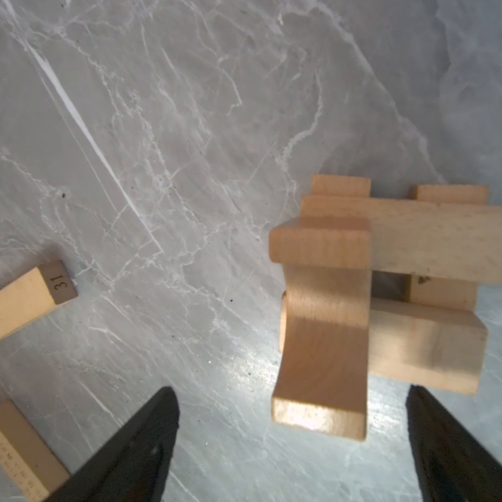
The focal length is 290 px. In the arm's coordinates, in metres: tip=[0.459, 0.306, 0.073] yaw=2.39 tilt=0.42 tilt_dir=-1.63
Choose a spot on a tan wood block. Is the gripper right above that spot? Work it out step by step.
Tan wood block: at (42, 289)
Spot straight below the gripper: (288, 402)
Error right in the image ~ -0.161 m
Error up in the image ~ 0.011 m
Image right, in the arm's axes = (cos(yaw), sin(yaw)) = (cos(2.39), sin(2.39)) = (-0.731, 0.683)
Image up, in the arm's axes = (-sin(yaw), cos(yaw)) = (-0.683, -0.731)
Move = error right * image right + error up * image up = -0.161 * (-0.731, 0.683) + 0.011 * (-0.683, -0.731) = (0.110, -0.118) m
Target = tip + move = (0.459, 0.306) + (0.110, -0.118) = (0.569, 0.188) m
Distance to move = sqrt(0.110**2 + (-0.118)**2) = 0.161 m
Lined up (within 0.02 m)? 0.161 >= 0.02, so no
